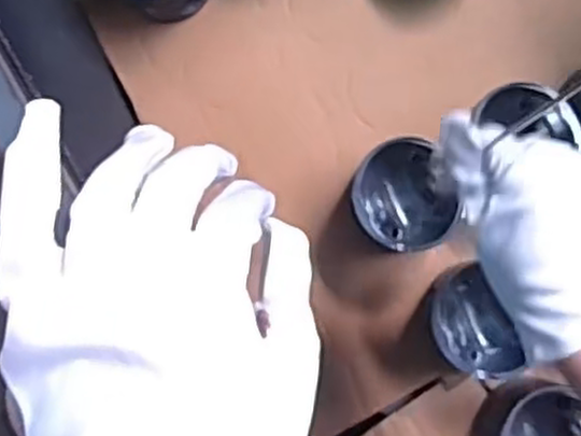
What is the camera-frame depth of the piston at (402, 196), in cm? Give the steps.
Opposite edges: (402, 138), (402, 254)
Physical size parallel to the image plane ≈ 9.3 cm
Size in the image = 254 − 138 = 116 px
Focal length ≈ 810 px
Distance = focal length × physical size ÷ size in the image = 810 × 9.3 ÷ 116 = 64.9 cm
